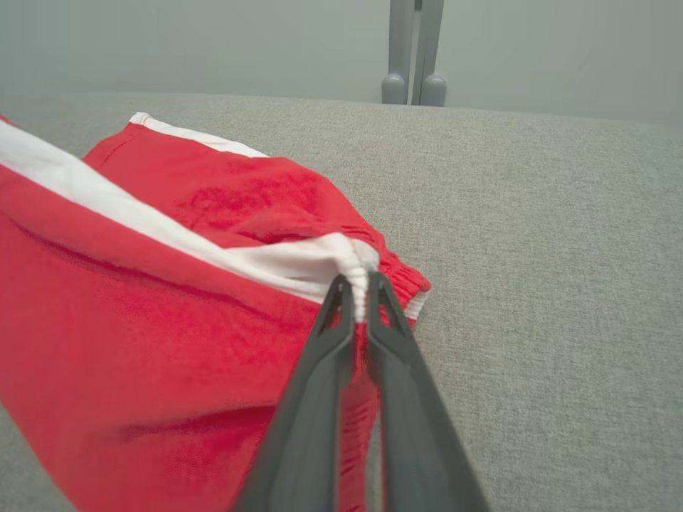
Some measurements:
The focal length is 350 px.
### The spot at pixel (48, 65) is less than 460 millimeters from camera, true?
no

### The spot at pixel (644, 269) is less than 400 millimeters from camera, true?
yes

### The spot at pixel (399, 192) is less than 500 millimeters from camera, true?
yes

### The spot at pixel (329, 164) is less than 600 millimeters from camera, true?
yes

